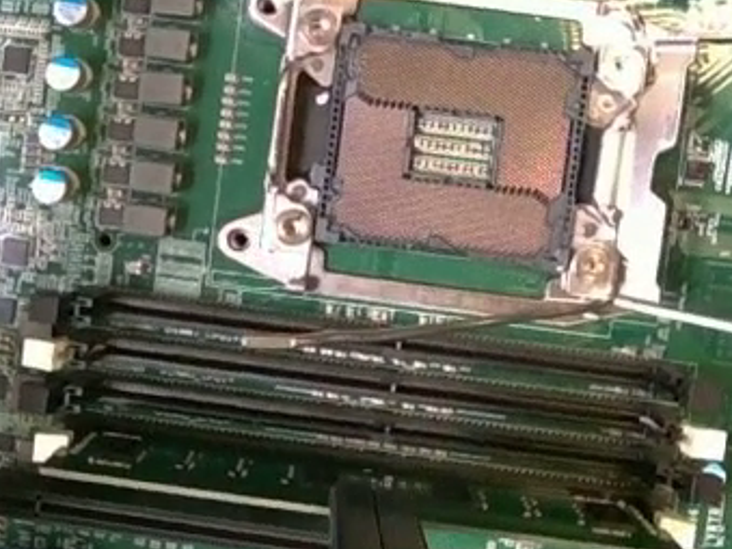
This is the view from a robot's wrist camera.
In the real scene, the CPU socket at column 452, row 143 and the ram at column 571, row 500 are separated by 9 centimeters, point to point.
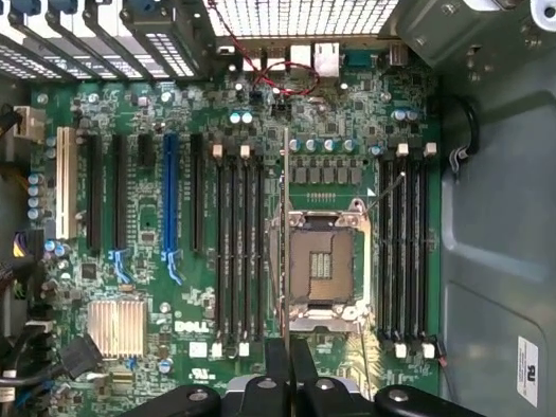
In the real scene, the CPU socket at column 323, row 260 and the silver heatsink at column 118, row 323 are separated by 17 centimeters, point to point.
